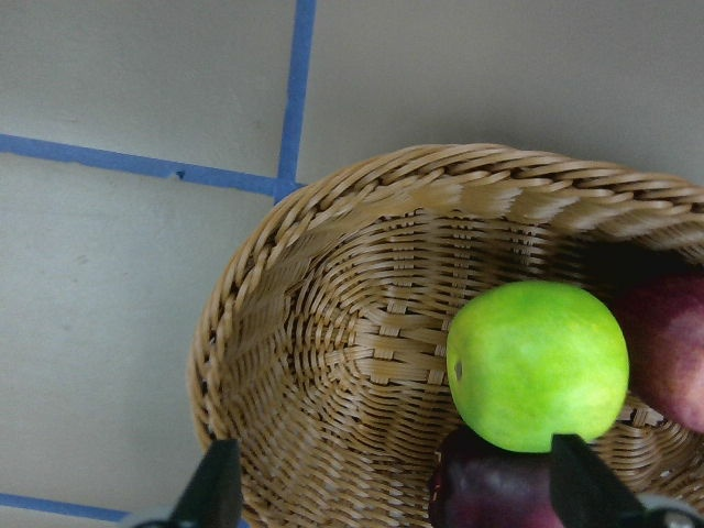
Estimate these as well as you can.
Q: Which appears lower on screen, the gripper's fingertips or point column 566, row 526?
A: point column 566, row 526
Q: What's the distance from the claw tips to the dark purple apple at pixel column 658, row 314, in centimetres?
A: 16.4
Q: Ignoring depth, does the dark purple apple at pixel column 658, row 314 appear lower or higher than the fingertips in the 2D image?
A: higher
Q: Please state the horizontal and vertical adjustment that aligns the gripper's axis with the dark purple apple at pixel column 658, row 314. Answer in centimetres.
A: right by 13.5; up by 2.4
